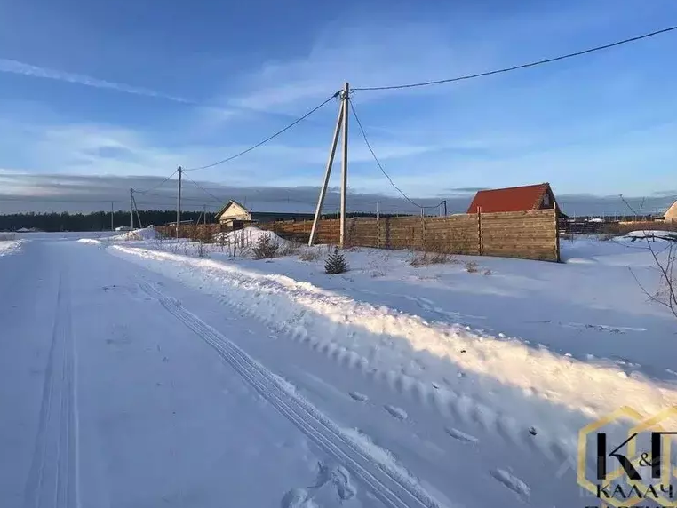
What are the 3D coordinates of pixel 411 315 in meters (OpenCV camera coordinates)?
(1.16, 0.96, 7.41)

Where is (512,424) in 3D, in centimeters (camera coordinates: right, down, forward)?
(162, 158, 443)

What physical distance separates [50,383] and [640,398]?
6.15 metres

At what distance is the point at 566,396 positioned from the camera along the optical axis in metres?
4.61

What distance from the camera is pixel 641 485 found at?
3508 mm

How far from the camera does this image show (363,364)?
6247 mm

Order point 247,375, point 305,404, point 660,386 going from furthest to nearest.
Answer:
point 247,375
point 305,404
point 660,386

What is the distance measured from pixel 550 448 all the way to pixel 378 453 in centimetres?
147

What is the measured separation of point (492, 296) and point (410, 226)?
11270 mm

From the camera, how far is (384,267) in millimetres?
15562

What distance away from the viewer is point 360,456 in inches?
153

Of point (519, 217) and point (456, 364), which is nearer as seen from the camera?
point (456, 364)

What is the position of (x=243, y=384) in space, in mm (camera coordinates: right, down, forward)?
(-1078, 1491, 5480)

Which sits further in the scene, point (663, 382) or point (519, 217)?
point (519, 217)

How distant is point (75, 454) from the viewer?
391 cm

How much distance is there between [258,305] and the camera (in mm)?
9954

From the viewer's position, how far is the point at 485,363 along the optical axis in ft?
18.1

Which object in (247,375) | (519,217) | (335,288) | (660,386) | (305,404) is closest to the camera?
(660,386)

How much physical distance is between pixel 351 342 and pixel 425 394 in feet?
6.52

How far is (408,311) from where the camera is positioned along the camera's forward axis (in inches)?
319

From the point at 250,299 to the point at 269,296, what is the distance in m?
0.48

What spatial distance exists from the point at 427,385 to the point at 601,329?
12.2 ft

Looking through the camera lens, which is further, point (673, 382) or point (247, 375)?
point (247, 375)
